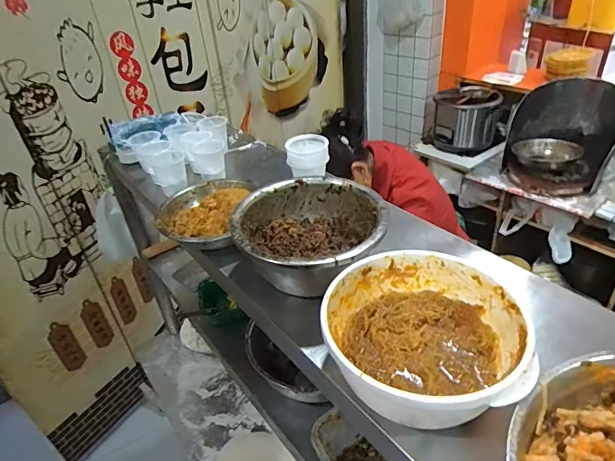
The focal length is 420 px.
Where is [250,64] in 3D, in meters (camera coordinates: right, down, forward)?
(-0.205, -0.599, 1.529)

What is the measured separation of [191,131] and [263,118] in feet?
3.33

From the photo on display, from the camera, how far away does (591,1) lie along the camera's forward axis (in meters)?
1.69

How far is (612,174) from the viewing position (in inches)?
61.15

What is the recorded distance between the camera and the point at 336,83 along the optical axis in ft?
6.38

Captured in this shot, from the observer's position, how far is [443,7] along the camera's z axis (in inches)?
66.08

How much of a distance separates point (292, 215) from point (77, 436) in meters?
1.04

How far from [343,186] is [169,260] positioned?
1.602 feet

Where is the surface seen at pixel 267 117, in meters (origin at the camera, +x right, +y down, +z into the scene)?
(-0.166, -0.467, 1.755)

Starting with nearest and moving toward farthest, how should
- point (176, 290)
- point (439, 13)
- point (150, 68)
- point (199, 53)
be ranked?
1. point (176, 290)
2. point (150, 68)
3. point (199, 53)
4. point (439, 13)

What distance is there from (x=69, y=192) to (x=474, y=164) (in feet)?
4.98

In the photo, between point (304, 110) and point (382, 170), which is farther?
point (304, 110)

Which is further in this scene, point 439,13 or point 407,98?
point 407,98

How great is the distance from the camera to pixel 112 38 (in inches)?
40.04

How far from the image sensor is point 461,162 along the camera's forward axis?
5.982ft

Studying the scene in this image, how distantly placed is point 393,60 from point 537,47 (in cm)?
72.6

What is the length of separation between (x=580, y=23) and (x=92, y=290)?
2098mm

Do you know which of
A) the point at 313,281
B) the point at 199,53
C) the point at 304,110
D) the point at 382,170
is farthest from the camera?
the point at 304,110

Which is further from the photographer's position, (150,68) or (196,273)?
(150,68)

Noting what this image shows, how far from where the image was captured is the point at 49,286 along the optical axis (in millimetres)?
1006

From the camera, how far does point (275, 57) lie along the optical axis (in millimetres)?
1647

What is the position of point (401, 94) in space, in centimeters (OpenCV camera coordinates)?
(44.1, -64.0, 198.9)

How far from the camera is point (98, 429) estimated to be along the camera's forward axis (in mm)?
1262
